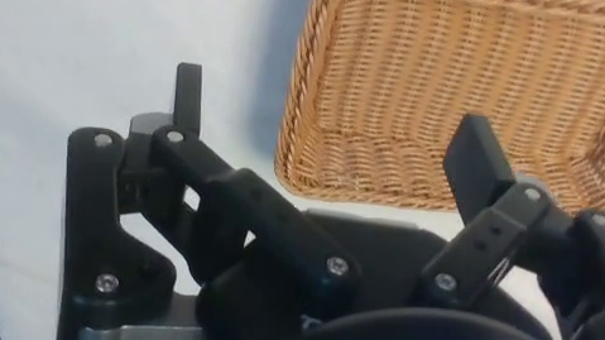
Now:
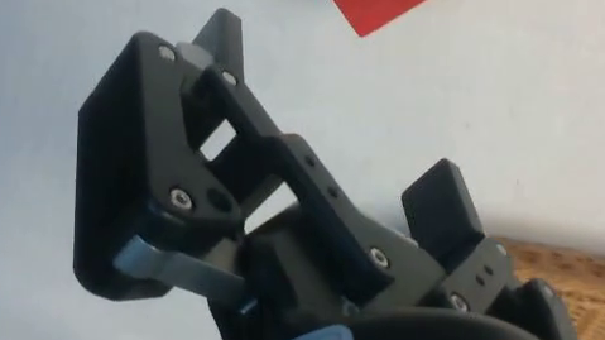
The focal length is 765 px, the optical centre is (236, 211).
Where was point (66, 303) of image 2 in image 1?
[30, 76]
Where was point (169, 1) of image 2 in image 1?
out of view
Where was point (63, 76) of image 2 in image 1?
out of view
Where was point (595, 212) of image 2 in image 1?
out of view
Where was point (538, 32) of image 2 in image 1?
out of view
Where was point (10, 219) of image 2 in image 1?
out of view
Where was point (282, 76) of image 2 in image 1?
out of view
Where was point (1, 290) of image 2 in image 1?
out of view
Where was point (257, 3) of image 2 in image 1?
out of view
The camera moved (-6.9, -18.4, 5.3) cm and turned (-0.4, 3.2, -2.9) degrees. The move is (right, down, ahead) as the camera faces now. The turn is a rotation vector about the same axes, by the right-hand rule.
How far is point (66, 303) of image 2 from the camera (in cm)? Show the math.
Same point in image 1: (30, 76)
Lens distortion: small
Without the rotation = (30, 76) rotated by (0.4, -3.2, 2.9) degrees = (-9, 57)
Parallax in y = 57 − 303 = -246 px
Pixels from centre = 57 − 211 = -154 px
Depth = (focal length × move down − pixels from centre × move ahead) ÷ parallax = (765 × (-18.4) − (-154) × 5.3) ÷ (-246) = (-14076 − (-816.2)) ÷ (-246) = -13259.8 ÷ (-246) = 53.9 cm
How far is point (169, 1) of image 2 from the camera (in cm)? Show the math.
Same point in image 1: out of view, so can't triangulate
Estimated depth ≈ 38.6 cm
